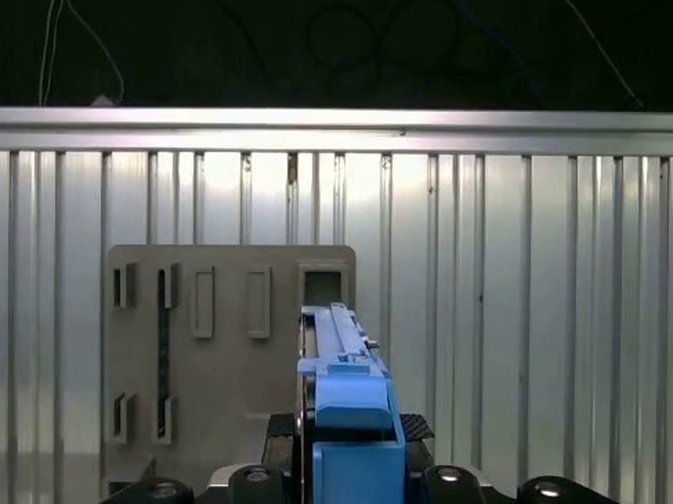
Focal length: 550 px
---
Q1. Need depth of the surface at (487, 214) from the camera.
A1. ~18.7 inches.

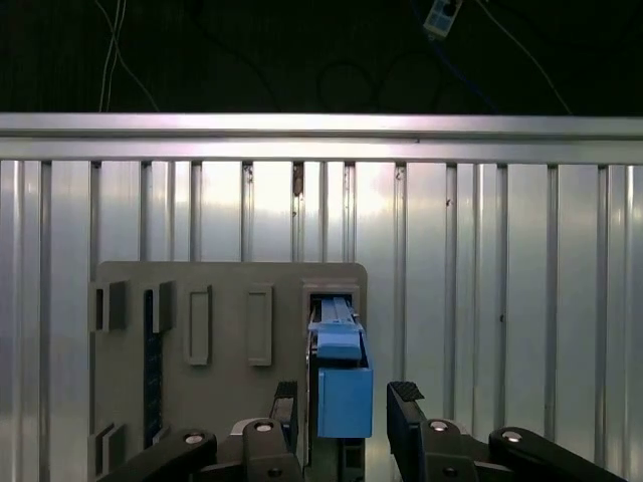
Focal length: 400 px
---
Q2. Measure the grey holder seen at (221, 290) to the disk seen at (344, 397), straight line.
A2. ~6.9 inches.

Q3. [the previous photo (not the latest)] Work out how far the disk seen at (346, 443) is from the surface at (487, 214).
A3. ~15.0 inches.

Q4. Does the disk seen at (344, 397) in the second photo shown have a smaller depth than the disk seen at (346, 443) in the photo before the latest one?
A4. Nope.

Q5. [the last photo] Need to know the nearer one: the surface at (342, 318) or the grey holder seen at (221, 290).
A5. The surface at (342, 318).

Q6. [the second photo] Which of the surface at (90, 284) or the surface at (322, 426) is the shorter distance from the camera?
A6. The surface at (322, 426).

